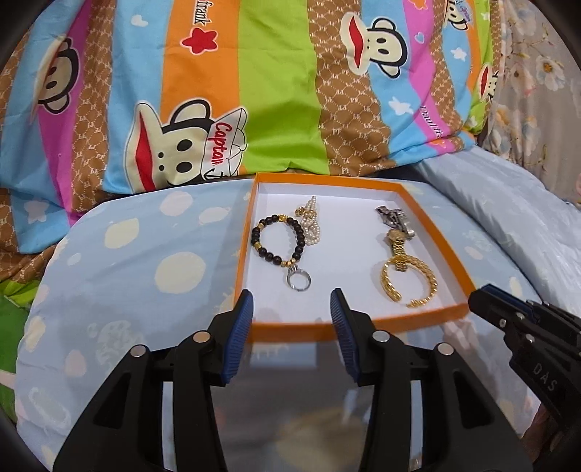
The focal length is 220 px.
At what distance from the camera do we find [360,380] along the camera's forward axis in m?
0.06

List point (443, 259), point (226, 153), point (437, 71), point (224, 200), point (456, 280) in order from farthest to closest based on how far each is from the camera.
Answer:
point (437, 71) → point (226, 153) → point (224, 200) → point (443, 259) → point (456, 280)

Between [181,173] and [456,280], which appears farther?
[181,173]

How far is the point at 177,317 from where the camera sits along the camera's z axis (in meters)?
0.15

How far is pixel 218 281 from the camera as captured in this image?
182 millimetres

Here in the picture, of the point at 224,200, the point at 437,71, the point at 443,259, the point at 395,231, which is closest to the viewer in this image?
the point at 443,259

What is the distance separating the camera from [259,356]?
136 mm

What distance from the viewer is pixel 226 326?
8.4cm

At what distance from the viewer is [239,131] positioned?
0.34 metres

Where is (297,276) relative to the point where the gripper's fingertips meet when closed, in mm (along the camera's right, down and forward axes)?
(6, 1, 63)

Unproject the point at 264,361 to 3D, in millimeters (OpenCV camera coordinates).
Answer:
(-18, 85, 134)

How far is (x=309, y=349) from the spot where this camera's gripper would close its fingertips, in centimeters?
4.9

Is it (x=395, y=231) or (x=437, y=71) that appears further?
(x=437, y=71)

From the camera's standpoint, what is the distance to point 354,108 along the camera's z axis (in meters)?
0.38

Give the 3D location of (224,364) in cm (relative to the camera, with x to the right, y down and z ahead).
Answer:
(-2.3, 4.5, 6.6)

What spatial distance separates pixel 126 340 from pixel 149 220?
6.10 inches

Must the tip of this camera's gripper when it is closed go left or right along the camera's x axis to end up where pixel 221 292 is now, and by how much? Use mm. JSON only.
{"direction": "left", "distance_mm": 56}

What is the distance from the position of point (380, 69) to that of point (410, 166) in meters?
0.25

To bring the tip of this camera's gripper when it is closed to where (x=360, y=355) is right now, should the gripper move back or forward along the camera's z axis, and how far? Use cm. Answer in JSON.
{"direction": "back", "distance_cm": 6.1}

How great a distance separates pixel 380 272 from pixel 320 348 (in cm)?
10.0

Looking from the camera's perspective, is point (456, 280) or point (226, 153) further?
point (226, 153)

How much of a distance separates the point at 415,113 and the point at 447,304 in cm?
44.9

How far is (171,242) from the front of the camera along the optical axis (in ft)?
0.69

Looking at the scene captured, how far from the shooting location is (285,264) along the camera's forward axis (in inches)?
7.84

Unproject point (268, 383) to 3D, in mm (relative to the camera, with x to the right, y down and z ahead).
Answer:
(-14, 96, 122)

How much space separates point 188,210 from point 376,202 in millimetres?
254
